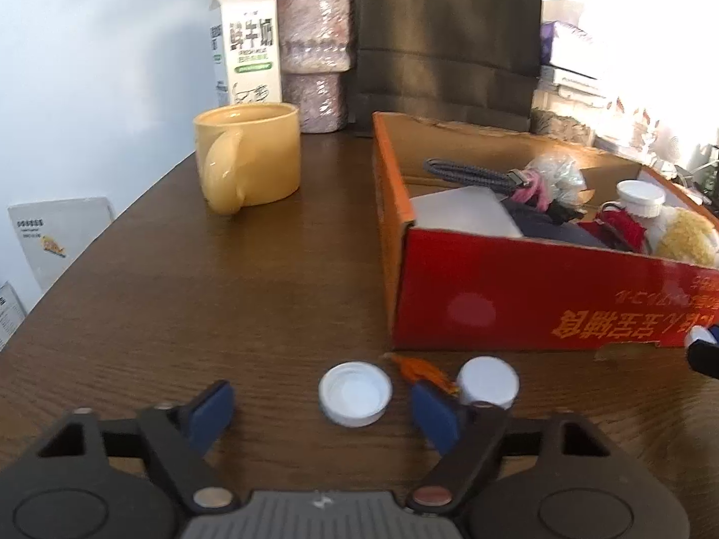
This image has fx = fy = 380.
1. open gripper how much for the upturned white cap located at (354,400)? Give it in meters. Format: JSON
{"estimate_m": 0.032}
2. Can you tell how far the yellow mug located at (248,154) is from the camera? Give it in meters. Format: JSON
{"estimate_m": 0.282}
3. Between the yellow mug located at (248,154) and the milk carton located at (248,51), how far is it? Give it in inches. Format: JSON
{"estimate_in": 8.8}
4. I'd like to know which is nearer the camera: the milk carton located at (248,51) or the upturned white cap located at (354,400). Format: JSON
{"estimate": "upturned white cap"}
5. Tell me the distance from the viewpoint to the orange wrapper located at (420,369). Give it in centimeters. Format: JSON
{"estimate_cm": 16.7}
